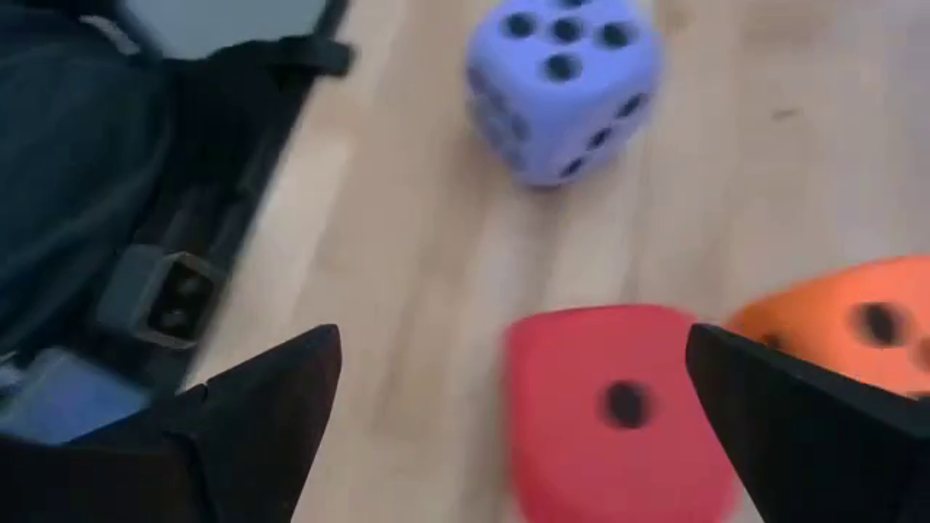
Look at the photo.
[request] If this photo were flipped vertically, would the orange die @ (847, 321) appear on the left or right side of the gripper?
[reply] right
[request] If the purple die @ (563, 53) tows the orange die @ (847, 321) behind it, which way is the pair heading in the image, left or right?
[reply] left
